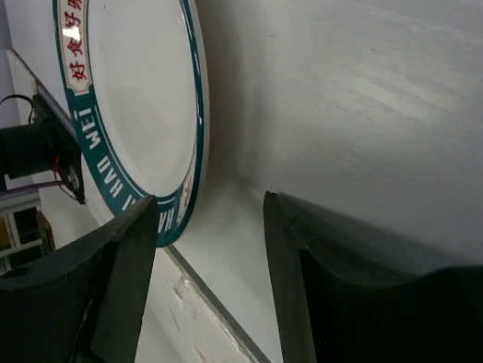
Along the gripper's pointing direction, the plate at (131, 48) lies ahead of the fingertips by 0.113 meters.
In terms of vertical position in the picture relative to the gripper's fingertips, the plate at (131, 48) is further up.
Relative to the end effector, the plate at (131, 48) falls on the left.
